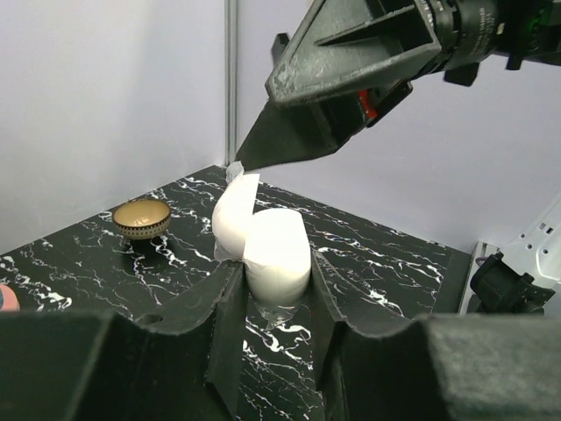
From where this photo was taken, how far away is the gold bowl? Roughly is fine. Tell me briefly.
Relative to the camera, the gold bowl sits at a depth of 28 in.

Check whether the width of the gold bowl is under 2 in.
No.

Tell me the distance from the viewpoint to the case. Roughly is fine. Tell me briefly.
The case has a depth from the camera of 5 in.

